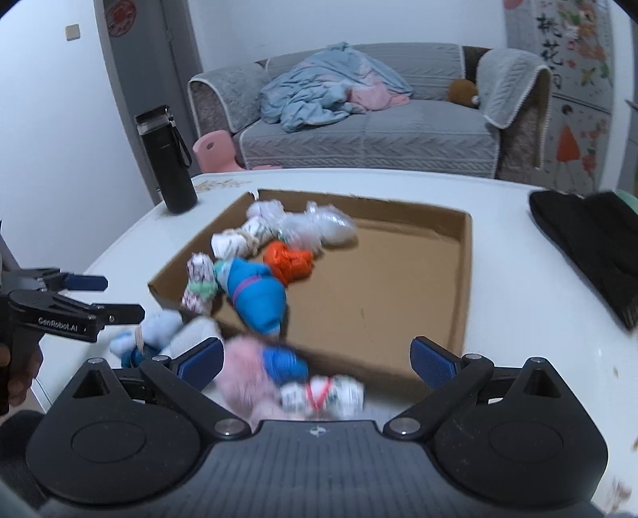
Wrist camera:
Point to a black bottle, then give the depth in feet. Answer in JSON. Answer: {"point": [166, 159], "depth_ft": 1.6}
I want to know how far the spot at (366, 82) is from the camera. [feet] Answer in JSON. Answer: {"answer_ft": 4.3}
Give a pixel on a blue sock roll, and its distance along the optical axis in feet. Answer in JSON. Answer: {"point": [255, 299], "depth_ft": 0.9}
